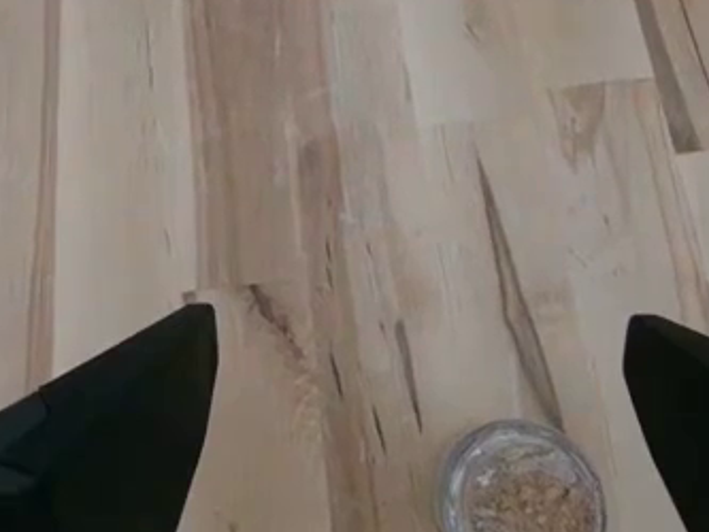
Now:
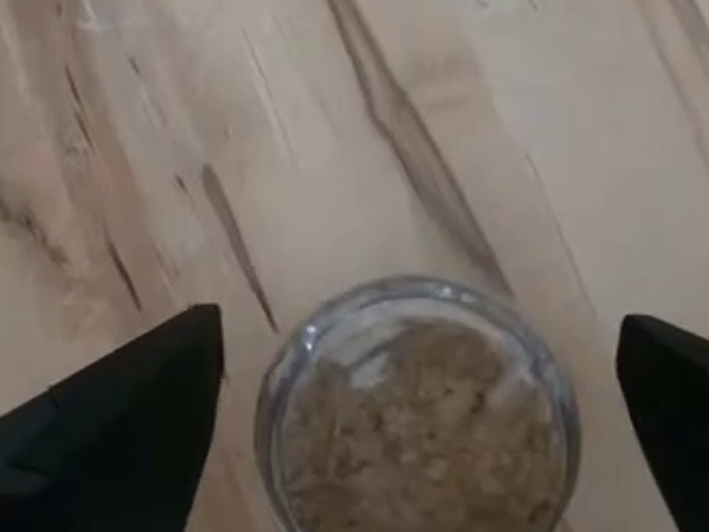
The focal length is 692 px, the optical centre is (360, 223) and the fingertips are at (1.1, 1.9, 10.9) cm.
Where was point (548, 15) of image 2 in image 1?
[622, 282]
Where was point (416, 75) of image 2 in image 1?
[536, 297]
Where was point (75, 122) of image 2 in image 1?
[325, 273]
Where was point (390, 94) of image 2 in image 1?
[518, 306]
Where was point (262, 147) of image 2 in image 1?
[436, 318]
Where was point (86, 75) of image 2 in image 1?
[337, 246]
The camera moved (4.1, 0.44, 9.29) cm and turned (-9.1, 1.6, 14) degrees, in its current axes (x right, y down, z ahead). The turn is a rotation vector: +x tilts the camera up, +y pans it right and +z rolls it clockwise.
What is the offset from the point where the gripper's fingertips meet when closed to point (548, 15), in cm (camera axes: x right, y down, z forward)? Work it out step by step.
Match in image 1: (622, 282)
Lens distortion: small
Corrected for the turn = (622, 282) rotated by (9.1, -1.6, -14) degrees = (595, 110)
Shift in y = 110 − 15 = 95 px
Pixels from centre = 110 − 223 = -113 px
Depth = (focal length × move down − pixels from centre × move ahead) ÷ shift = (692 × 0.44 − (-113) × 9.29) ÷ 95 = (304.48 − (-1049.77)) ÷ 95 = 1354.25 ÷ 95 = 14.3 cm
Right of the camera = (x − centre x) × depth ÷ focal length = (548 − 360) × 14.3 ÷ 692 = 3.9 cm
Down from the camera = (y − centre y) × depth ÷ focal length = (15 − 223) × 14.3 ÷ 692 = -4.3 cm
Offset = (right, down, depth) − fingertips = (3.9, -4.3, 14.3) − (1.1, 1.9, 10.9) = (2.8, -6.2, 3.4) cm
Between the fingers? no
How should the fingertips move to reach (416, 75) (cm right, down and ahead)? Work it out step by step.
Match in image 1: (536, 297)
Lens distortion: small
Corrected for the turn = (536, 297) rotated by (9.1, -1.6, -14) degrees = (515, 146)
Shift in x = 515 − 416 = 99 px
Pixels from centre = 515 − 360 = 155 px
Depth = (focal length × move right − pixels from centre × move ahead) ÷ shift = (692 × 4.1 − 155 × 9.29) ÷ 99 = (2837.2 − 1439.95) ÷ 99 = 1397.25 ÷ 99 = 14.1 cm
Right of the camera = (x − centre x) × depth ÷ focal length = (416 − 360) × 14.1 ÷ 692 = 1.1 cm
Down from the camera = (y − centre y) × depth ÷ focal length = (75 − 223) × 14.1 ÷ 692 = -3.0 cm
Offset = (right, down, depth) − fingertips = (1.1, -3.0, 14.1) − (1.1, 1.9, 10.9) = (0.0, -4.9, 3.2) cm
Between the fingers? no
